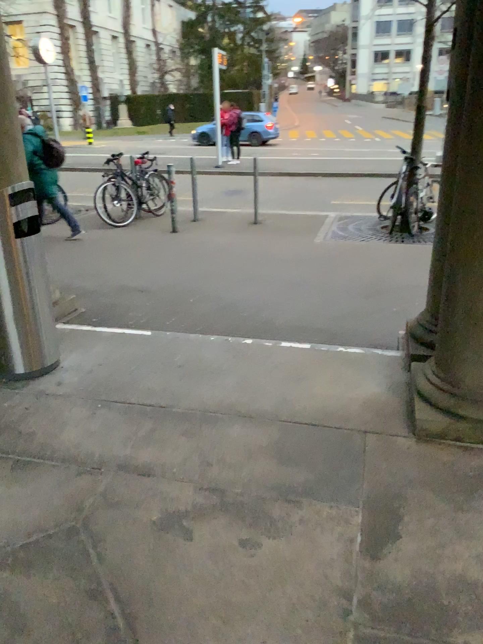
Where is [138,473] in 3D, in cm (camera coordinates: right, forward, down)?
(-42, 218, 65)

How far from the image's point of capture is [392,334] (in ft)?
12.8

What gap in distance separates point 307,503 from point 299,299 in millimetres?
2837

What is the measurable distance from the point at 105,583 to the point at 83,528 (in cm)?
27

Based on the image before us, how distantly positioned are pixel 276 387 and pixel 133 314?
1.87 m

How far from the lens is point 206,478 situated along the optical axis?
7.04 ft

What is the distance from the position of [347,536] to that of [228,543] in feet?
1.33

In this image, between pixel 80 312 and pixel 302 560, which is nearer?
pixel 302 560

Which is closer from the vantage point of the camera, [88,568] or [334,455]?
[88,568]

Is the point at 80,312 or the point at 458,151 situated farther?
the point at 80,312

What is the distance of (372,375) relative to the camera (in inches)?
117

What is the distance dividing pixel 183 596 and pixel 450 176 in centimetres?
219

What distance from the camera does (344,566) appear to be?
1.71 m

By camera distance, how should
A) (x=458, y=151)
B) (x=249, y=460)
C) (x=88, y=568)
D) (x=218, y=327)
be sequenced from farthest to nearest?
(x=218, y=327)
(x=458, y=151)
(x=249, y=460)
(x=88, y=568)

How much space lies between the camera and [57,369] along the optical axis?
10.2 feet

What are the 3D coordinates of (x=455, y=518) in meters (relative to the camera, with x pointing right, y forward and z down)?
(0.77, 1.91, 0.73)

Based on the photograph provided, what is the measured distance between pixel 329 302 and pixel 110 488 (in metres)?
2.94

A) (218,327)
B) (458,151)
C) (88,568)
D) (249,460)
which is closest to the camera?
(88,568)

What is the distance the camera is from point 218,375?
9.91 ft

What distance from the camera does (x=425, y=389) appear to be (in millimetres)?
2428

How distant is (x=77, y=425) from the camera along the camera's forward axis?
2531mm

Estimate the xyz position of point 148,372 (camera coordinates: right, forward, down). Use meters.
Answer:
(-0.53, 3.06, 0.33)

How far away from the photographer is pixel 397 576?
167 centimetres
